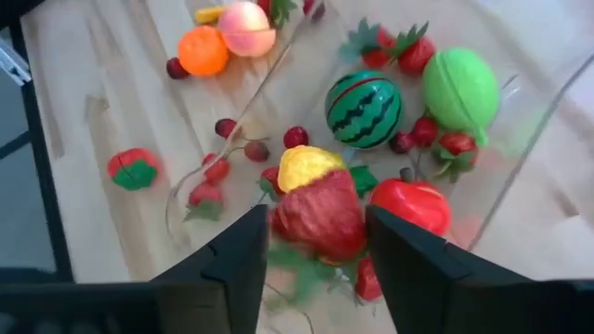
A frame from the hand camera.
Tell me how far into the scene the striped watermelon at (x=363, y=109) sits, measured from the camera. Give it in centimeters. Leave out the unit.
22.0

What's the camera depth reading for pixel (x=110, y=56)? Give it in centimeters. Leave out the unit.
37.5

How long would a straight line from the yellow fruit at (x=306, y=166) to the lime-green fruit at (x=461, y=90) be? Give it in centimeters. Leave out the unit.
12.8

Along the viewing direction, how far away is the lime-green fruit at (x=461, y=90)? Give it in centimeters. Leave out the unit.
22.2

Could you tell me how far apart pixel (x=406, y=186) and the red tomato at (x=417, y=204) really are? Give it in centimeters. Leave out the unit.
1.5

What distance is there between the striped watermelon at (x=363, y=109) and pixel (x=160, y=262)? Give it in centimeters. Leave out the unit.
24.2

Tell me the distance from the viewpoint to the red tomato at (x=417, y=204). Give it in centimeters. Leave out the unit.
20.4

